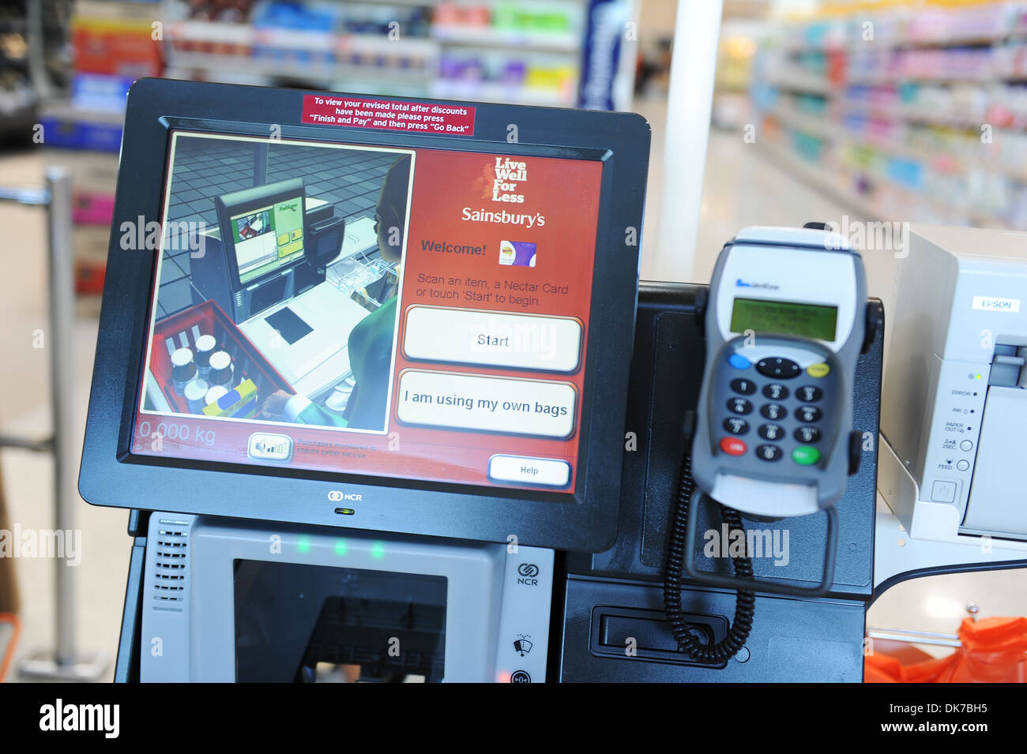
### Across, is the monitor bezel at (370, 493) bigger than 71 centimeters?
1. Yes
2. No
2

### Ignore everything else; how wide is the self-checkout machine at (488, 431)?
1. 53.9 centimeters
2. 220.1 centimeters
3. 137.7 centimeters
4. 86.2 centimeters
1

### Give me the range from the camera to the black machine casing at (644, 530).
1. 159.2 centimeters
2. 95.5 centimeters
2

